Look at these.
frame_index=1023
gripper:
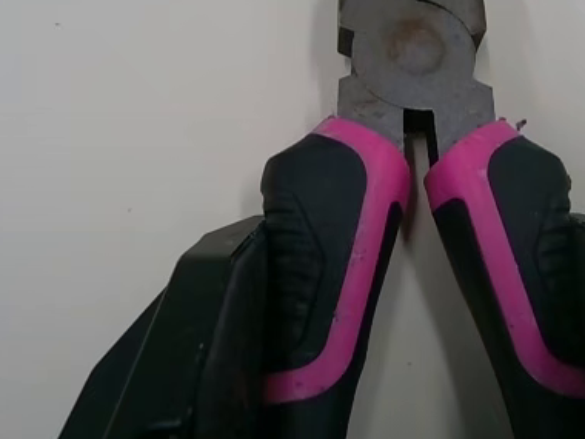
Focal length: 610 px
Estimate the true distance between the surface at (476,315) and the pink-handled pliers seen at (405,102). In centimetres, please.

4

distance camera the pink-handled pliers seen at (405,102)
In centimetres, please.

10

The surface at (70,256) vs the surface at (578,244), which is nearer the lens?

surface at (578,244)

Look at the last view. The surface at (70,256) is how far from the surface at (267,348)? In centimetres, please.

4

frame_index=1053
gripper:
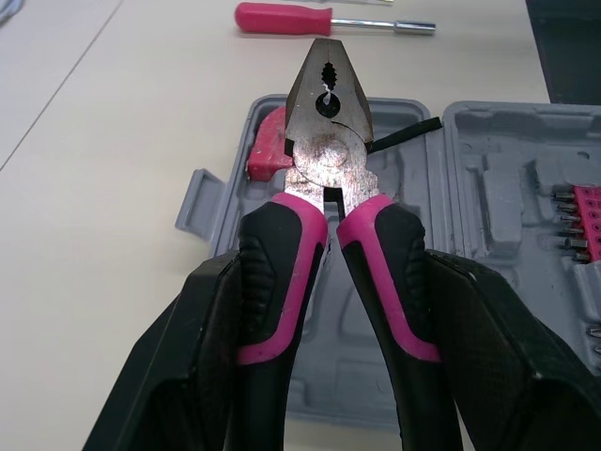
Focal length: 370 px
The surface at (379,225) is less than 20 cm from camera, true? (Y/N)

Y

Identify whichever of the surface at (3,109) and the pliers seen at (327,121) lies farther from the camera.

surface at (3,109)

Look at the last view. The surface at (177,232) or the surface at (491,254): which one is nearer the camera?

surface at (491,254)

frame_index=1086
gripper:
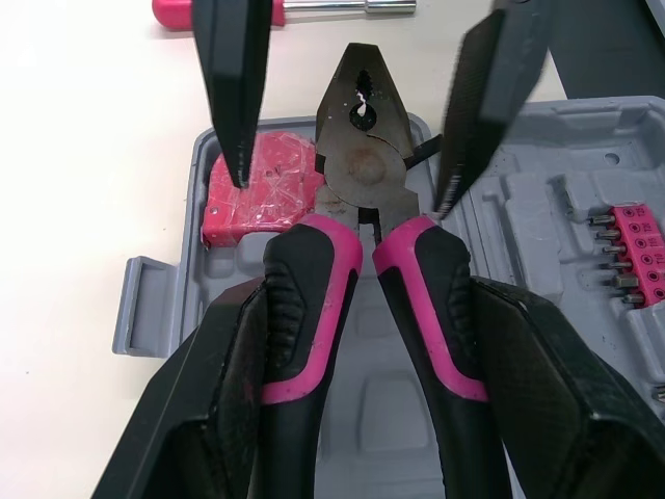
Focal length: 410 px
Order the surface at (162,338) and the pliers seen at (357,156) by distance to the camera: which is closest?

pliers seen at (357,156)

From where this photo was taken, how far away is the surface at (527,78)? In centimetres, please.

9

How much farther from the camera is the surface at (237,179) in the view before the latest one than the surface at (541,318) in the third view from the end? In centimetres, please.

14

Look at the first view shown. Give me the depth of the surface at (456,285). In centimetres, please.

10

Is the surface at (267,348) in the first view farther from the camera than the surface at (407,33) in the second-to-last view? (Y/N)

N

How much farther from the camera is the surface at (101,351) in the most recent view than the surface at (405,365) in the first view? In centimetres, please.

9

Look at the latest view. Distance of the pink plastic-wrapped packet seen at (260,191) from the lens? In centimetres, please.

19

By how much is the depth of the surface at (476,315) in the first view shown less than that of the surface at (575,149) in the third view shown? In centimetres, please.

13

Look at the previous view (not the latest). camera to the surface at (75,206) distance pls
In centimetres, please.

25

